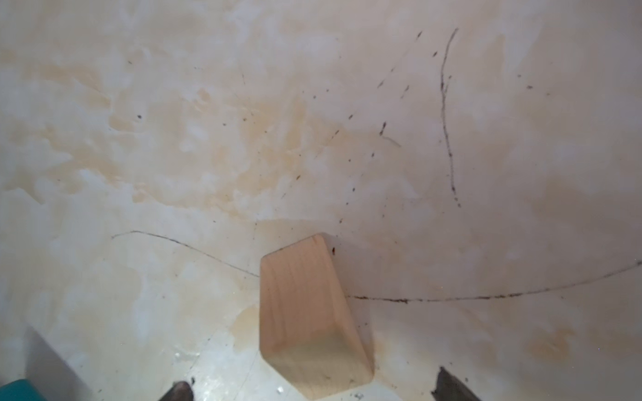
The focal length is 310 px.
Question: Find the depth of the spot at pixel <309, 47>.
Answer: The z-distance from the camera to the spot at pixel <309, 47> is 13.6 centimetres.

Question: What's the depth of the spot at pixel <127, 99> in this frame?
Answer: The depth of the spot at pixel <127, 99> is 15.1 centimetres.

Question: What depth does the camera see the spot at pixel <244, 46> at?
Answer: In this image, the depth of the spot at pixel <244, 46> is roughly 14.1 centimetres.

Question: What's the depth of the spot at pixel <505, 73> in this frame?
Answer: The camera depth at the spot at pixel <505, 73> is 12.0 centimetres.

Question: Depth reading at the spot at pixel <249, 104>?
Answer: From the viewpoint of this photo, the spot at pixel <249, 104> is 13.9 centimetres away.

Question: Find the distance between the spot at pixel <418, 205> and the camera.
Answer: In this image, the depth of the spot at pixel <418, 205> is roughly 12.1 centimetres.

Question: Where along the depth axis is the spot at pixel <487, 69>, counting from the camera?
Answer: The distance from the camera to the spot at pixel <487, 69> is 12.1 centimetres.

Question: Now find how far the spot at pixel <505, 73> is from the spot at pixel <309, 47>.
Answer: From the spot at pixel <309, 47> to the spot at pixel <505, 73> it is 7.7 centimetres.

